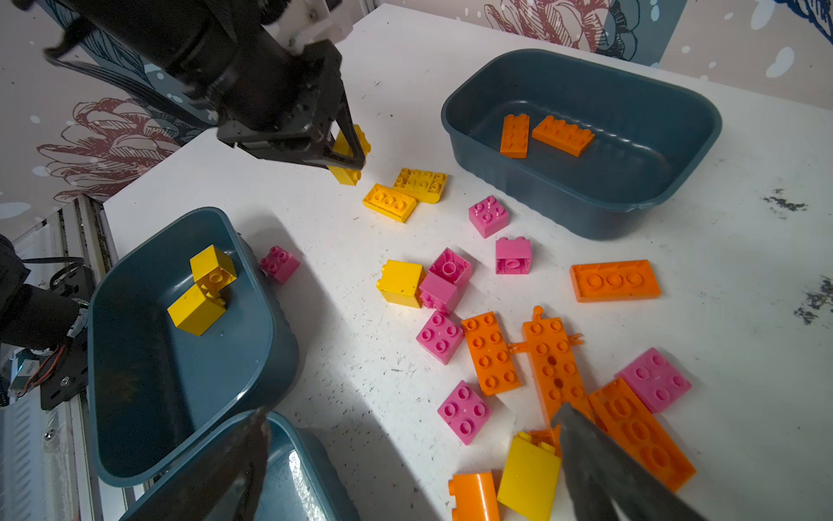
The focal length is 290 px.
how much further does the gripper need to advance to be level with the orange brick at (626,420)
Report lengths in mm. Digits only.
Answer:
76
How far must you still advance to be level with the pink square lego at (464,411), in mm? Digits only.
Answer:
92
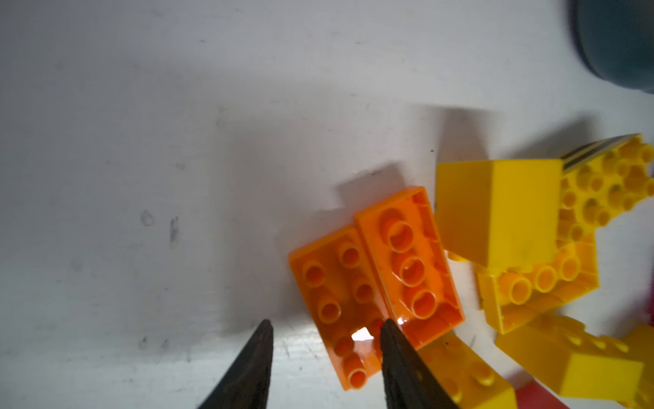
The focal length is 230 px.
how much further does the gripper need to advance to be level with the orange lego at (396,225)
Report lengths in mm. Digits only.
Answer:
21
